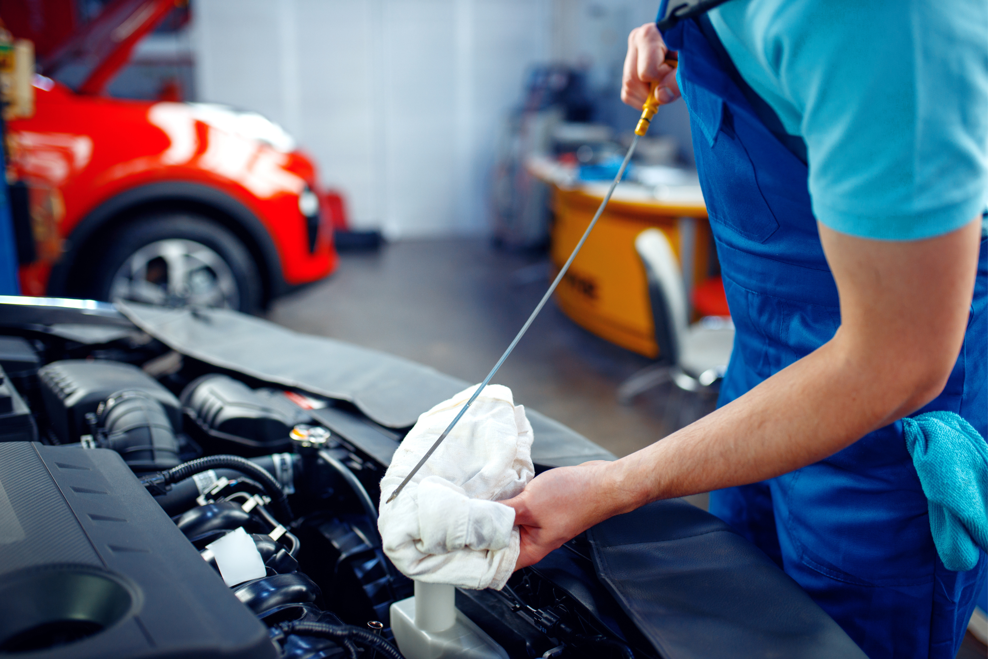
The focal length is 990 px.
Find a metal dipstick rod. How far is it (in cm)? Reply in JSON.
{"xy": [562, 272], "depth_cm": 106.3}
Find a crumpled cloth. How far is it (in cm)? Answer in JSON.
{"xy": [459, 493], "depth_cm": 86.7}
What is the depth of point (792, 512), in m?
1.06
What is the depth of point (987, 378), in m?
1.04
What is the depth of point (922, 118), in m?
0.76
